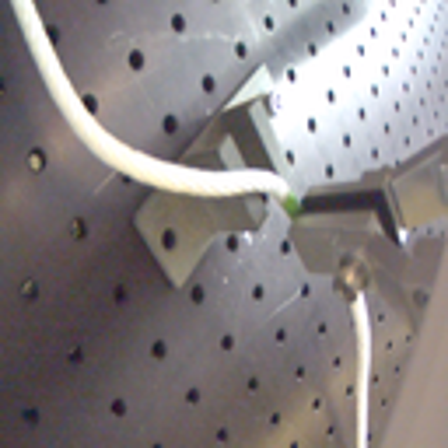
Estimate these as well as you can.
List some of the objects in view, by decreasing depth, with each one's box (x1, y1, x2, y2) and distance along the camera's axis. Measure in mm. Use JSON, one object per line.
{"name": "metal bracket", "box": [133, 66, 287, 287], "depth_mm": 144}
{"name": "gray metal block", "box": [133, 136, 266, 287], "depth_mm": 144}
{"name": "white cord", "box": [10, 0, 290, 203], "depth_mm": 114}

